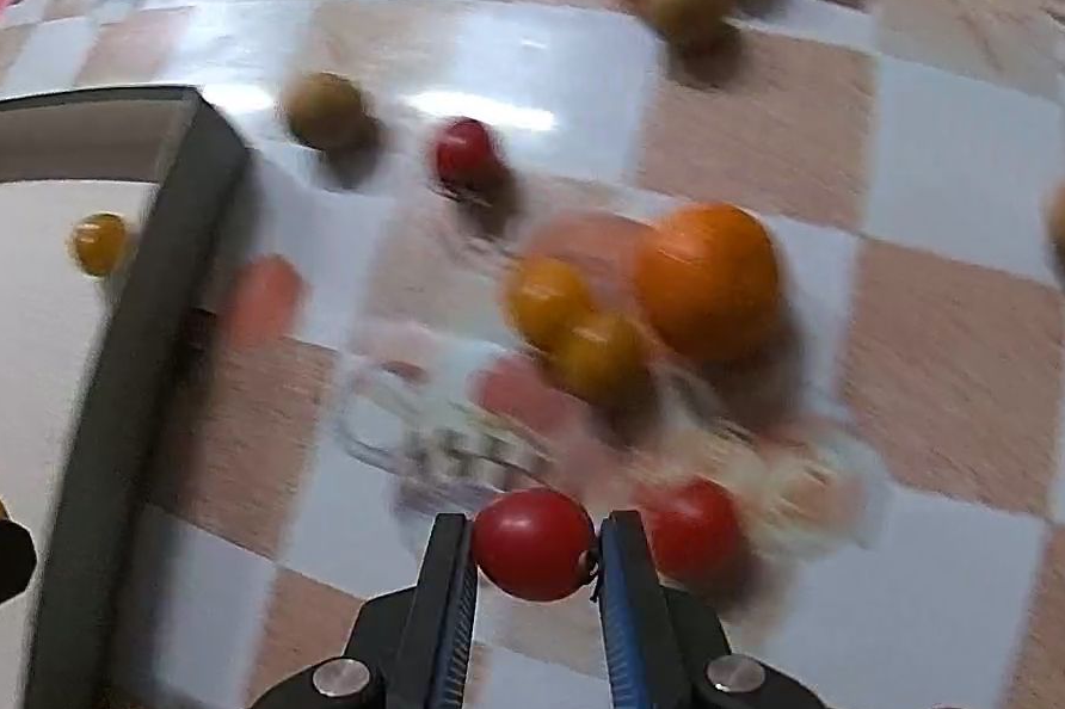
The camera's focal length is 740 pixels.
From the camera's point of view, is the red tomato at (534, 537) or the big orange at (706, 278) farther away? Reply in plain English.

Probably the big orange.

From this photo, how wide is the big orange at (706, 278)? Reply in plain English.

It's about 3.4cm across.

